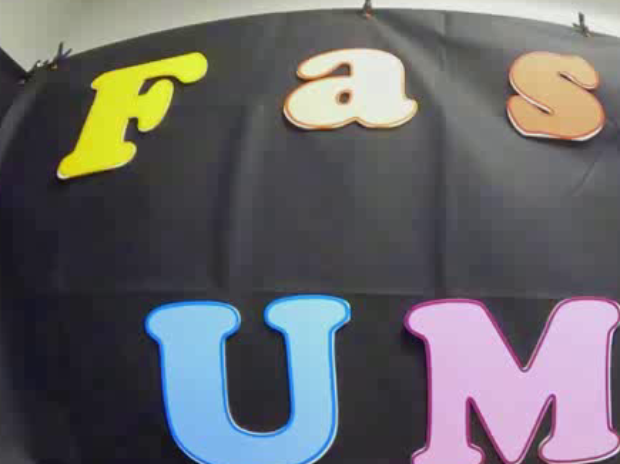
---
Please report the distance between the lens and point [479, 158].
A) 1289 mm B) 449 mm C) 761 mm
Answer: C
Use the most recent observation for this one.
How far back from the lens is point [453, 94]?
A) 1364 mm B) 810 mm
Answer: B
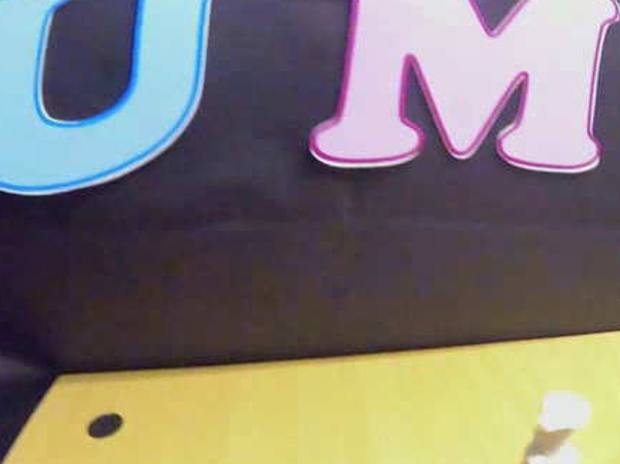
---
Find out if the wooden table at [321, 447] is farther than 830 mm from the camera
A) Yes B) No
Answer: B
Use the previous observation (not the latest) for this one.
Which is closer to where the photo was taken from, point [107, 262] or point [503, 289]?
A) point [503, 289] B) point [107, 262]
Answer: A
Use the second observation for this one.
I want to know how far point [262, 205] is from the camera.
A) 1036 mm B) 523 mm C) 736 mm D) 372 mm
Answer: B
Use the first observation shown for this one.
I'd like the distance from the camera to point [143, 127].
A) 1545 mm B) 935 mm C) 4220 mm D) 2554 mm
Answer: B
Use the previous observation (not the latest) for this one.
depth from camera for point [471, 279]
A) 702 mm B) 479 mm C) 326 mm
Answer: A
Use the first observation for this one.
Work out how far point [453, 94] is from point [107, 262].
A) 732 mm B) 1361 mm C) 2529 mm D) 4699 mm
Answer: A
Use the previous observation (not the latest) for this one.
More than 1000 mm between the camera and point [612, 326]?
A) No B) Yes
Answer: A
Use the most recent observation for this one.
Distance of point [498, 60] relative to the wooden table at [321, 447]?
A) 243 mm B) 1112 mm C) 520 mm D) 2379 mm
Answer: C
